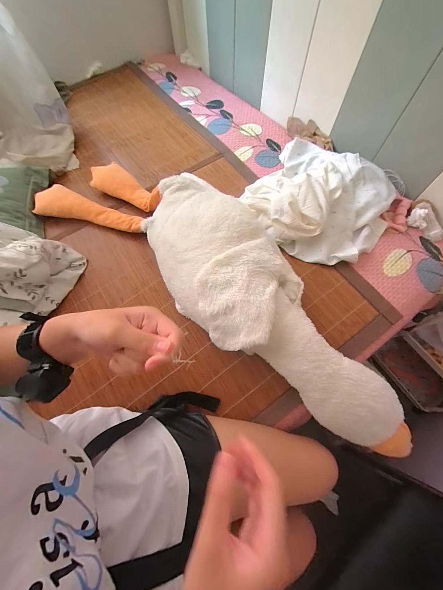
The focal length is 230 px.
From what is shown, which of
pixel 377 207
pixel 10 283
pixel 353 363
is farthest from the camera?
pixel 377 207

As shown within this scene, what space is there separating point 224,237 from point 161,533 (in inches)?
18.55

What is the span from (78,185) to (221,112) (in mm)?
597

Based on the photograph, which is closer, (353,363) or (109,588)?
(109,588)

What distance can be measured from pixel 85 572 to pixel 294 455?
356 mm

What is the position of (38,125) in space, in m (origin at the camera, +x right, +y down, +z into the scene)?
(-0.652, -0.603, 0.825)

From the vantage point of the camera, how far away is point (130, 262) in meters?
0.647

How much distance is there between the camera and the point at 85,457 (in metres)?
0.327

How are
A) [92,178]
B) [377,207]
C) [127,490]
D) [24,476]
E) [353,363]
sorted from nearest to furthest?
[24,476] → [127,490] → [353,363] → [377,207] → [92,178]

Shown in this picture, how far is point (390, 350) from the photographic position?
41.05 inches

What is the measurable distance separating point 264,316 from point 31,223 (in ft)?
2.308

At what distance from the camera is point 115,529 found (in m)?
0.300

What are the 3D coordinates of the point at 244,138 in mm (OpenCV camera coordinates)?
(84, -562, 829)

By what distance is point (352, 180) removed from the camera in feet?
2.040

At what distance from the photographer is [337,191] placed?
59.4 cm

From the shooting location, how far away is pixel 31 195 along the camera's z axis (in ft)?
2.280

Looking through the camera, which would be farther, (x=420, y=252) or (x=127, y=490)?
(x=420, y=252)

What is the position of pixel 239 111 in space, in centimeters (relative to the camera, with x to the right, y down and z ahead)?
(7.0, -71.1, 89.6)

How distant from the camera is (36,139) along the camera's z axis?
0.862 m

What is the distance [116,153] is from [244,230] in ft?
2.221

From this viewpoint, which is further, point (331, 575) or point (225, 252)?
point (331, 575)

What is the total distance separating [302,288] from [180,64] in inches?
48.71

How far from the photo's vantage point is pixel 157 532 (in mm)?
328
